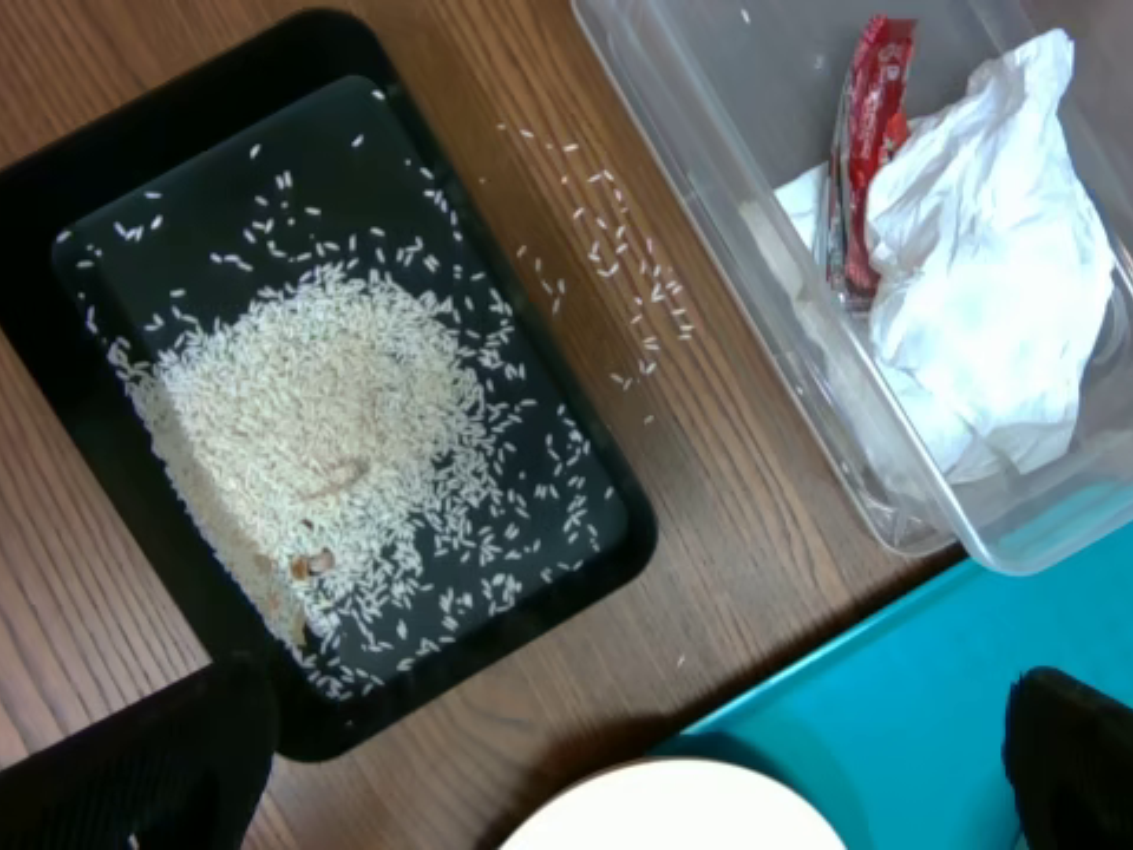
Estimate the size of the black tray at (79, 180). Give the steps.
Real size ≈ 27.5 cm
Edges: (139, 102), (478, 668)
Apparent size = √((478 - 139)² + (668 - 102)²) = 660 px
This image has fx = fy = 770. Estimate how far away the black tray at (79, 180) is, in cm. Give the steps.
Depth = focal length × real size / apparent size = 770 × 27.5 / 660 = 32.1 cm
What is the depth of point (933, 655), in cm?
37.3
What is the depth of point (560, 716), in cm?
35.9
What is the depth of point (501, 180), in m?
0.354
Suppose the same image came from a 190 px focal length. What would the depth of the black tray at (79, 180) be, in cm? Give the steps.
Depth = focal length × real size / apparent size = 190 × 27.5 / 660 = 7.9 cm
